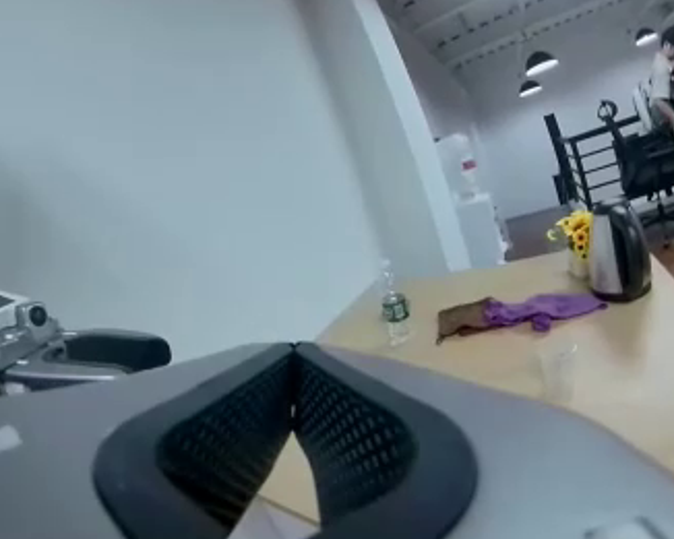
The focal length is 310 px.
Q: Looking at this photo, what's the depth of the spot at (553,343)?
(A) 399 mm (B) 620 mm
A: B
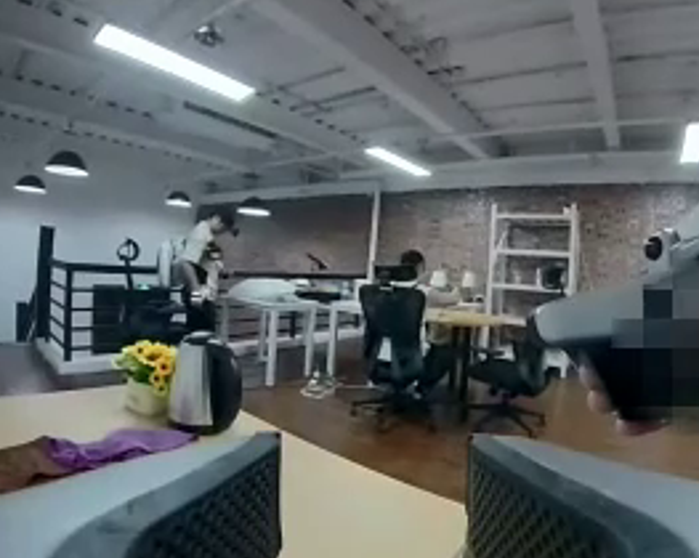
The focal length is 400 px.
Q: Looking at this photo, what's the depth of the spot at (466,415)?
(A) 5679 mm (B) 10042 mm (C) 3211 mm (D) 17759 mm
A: C
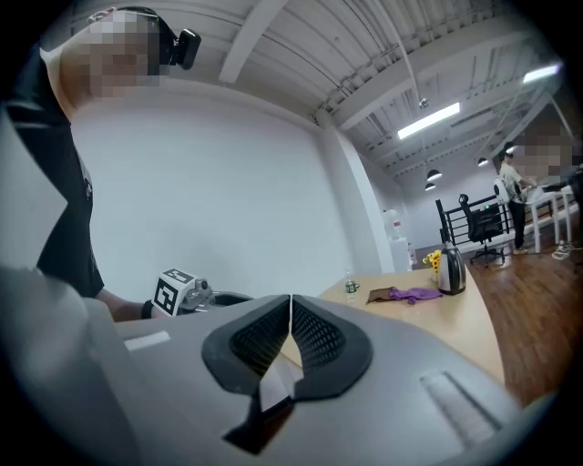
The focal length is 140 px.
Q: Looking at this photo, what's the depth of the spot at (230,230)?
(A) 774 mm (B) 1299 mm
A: A
